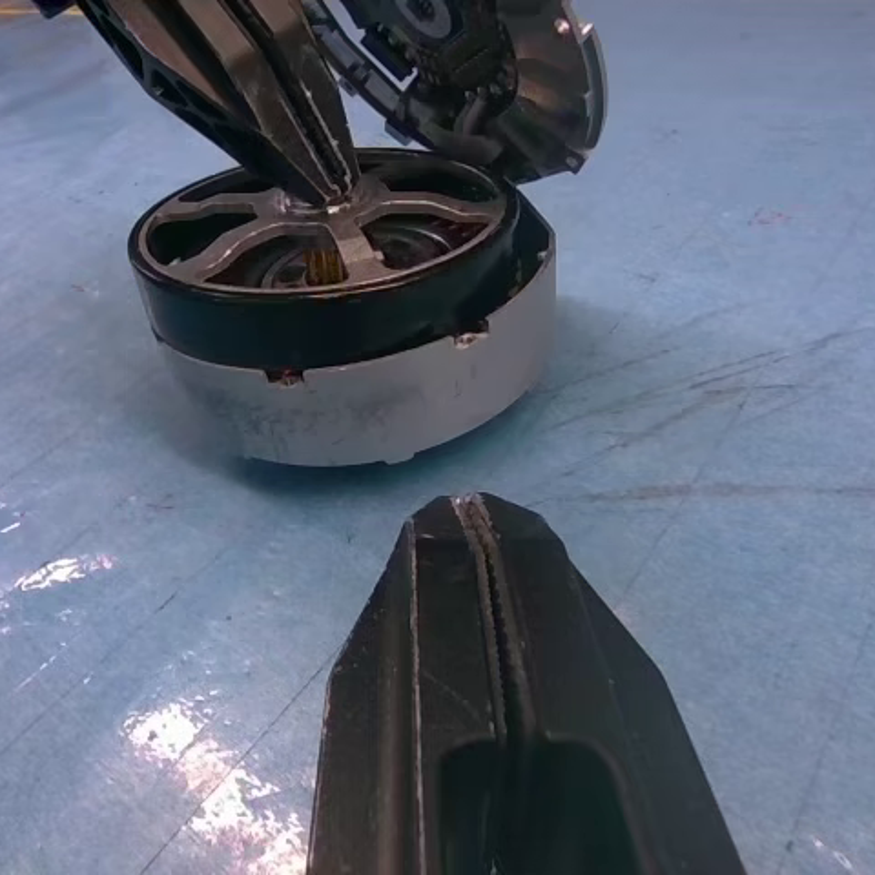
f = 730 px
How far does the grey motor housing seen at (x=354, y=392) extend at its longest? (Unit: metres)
0.085 m
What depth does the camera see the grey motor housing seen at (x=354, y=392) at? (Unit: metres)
0.139 m
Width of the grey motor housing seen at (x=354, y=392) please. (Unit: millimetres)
53 mm
